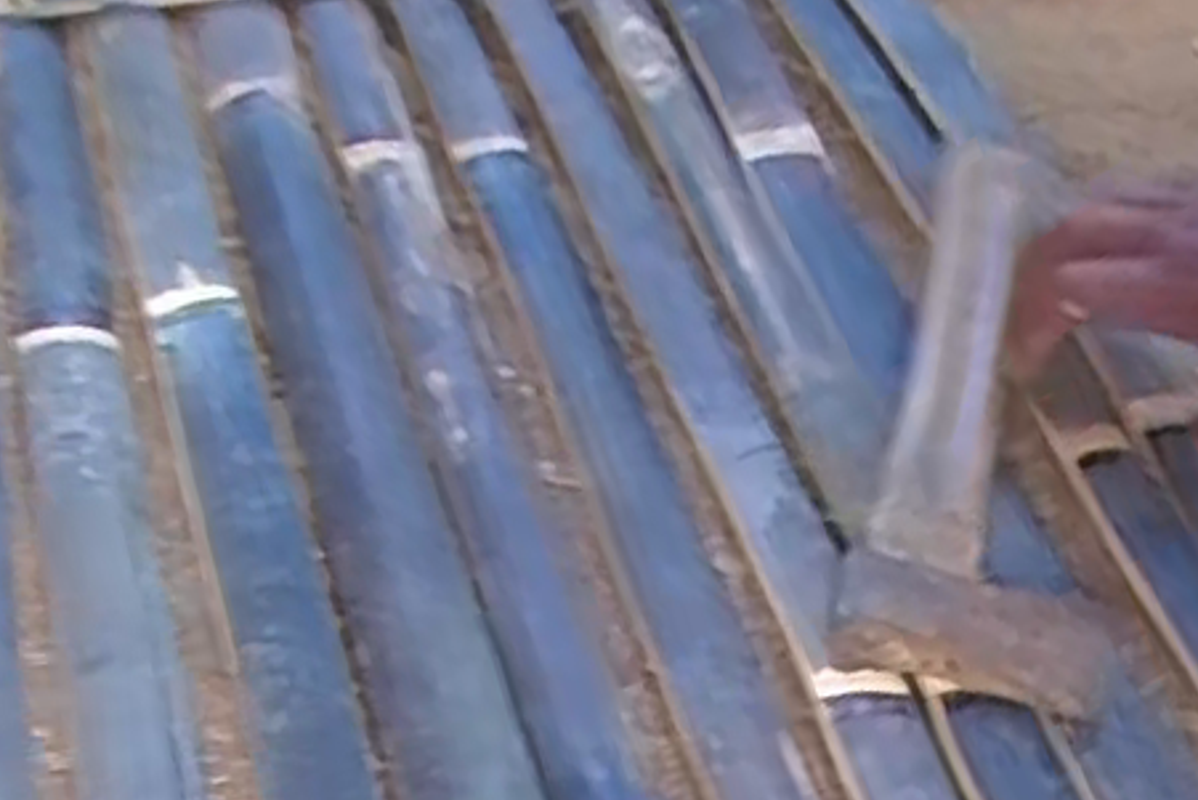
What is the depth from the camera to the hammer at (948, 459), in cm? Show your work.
Edge pixels: (1046, 169), (923, 680)
Actual size across the view ≈ 19.8 cm
Apparent size = √((1046 - 923)² + (680 - 169)²) = 526 px
Focal length ≈ 1640 px
Distance from the camera = focal length · actual size / apparent size = 1640 · 19.8 / 526 = 61.7 cm
